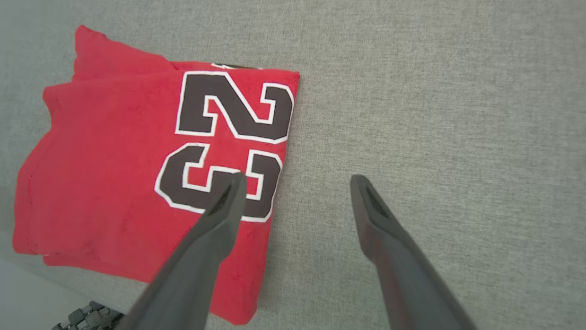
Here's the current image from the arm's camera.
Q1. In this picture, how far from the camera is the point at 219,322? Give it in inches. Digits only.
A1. 7.3

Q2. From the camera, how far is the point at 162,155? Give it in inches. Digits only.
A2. 6.9

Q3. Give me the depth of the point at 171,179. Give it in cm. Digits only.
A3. 17.1

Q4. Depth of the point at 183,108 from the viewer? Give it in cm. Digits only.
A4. 17.8

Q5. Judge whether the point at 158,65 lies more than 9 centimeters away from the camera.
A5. Yes.

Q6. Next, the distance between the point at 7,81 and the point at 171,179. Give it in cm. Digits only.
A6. 29.0

